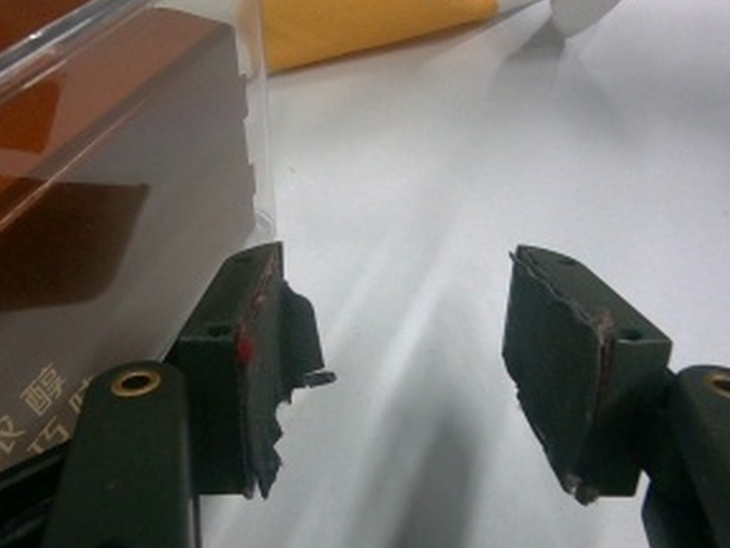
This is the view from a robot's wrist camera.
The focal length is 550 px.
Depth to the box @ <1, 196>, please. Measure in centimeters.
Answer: 6.7 centimeters
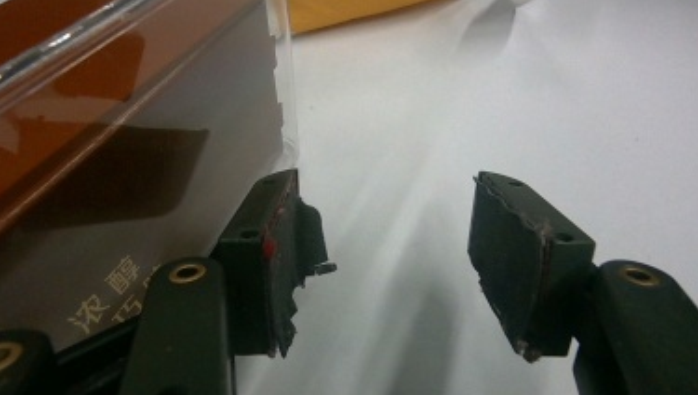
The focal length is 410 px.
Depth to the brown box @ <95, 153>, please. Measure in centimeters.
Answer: 6.6 centimeters
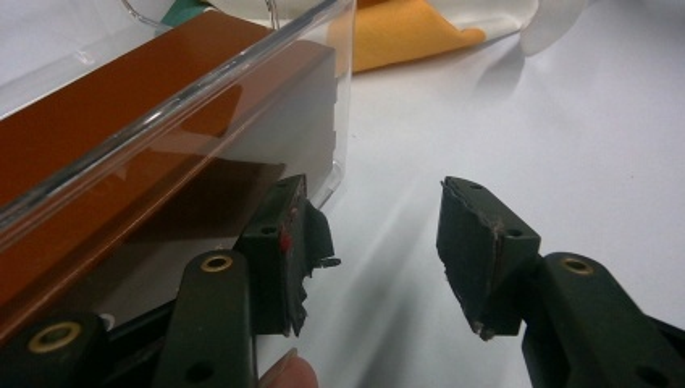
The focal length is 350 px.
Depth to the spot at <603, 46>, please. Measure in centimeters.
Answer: 22.9 centimeters
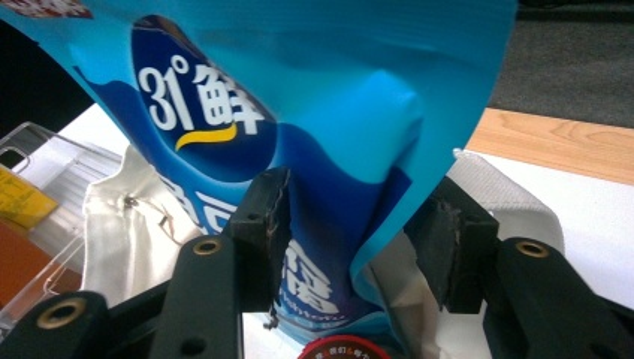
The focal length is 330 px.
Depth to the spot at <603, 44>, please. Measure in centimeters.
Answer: 125.7 centimeters
